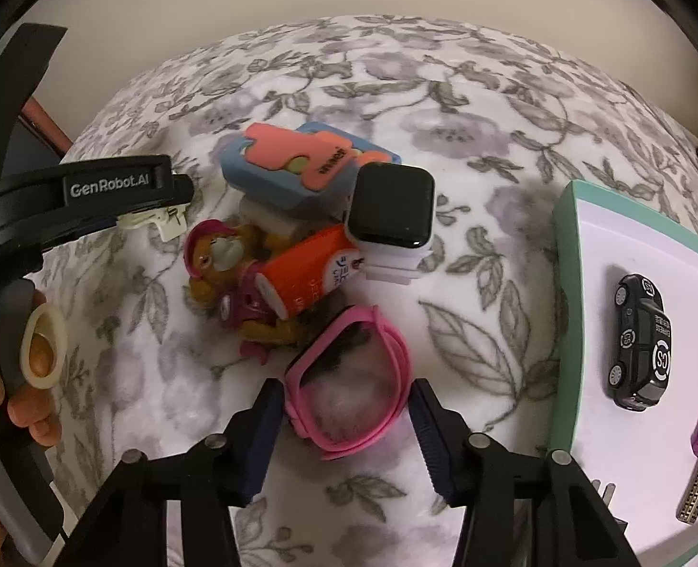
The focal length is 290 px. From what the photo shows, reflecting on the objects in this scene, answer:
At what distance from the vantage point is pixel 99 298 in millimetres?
177

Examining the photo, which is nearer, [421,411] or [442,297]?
[421,411]

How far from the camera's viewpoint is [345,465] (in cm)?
11.3

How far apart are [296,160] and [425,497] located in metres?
0.162

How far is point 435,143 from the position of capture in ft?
0.563

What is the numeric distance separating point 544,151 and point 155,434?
314 mm

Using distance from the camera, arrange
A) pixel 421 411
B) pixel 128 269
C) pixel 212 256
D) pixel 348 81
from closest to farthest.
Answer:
pixel 421 411 < pixel 212 256 < pixel 128 269 < pixel 348 81

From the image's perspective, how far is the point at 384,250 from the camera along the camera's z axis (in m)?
0.107

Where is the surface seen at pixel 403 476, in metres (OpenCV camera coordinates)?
(0.025, 0.084, 0.107)

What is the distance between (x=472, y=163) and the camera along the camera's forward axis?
6.35 inches

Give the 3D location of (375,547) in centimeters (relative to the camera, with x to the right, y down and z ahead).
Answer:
(1.3, 12.1, 9.4)

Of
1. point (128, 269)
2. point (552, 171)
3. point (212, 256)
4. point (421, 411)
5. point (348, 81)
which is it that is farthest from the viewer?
point (348, 81)

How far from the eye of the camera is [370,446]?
115 mm

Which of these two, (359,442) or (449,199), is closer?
(359,442)

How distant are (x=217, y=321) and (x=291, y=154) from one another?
0.315 ft

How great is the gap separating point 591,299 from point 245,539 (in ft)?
0.733

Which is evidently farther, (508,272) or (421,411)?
(508,272)

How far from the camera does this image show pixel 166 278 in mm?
168

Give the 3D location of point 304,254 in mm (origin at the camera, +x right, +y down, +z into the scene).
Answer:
(-17, -11, 110)

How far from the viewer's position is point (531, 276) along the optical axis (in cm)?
13.1

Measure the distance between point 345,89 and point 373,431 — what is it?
0.247m

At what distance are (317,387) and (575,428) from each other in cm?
11.4

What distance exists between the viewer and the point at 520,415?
4.25 inches
